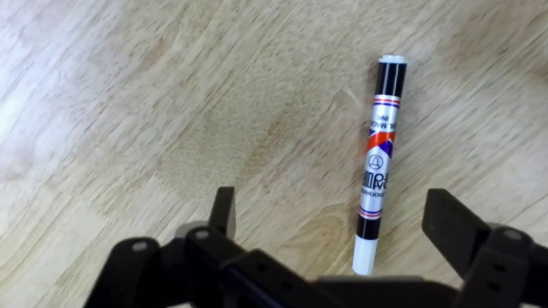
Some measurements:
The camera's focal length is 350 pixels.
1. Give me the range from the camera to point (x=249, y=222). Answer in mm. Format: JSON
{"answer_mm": 249}
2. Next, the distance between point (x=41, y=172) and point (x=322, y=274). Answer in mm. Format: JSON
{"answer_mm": 213}
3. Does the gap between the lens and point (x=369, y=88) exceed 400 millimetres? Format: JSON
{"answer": false}
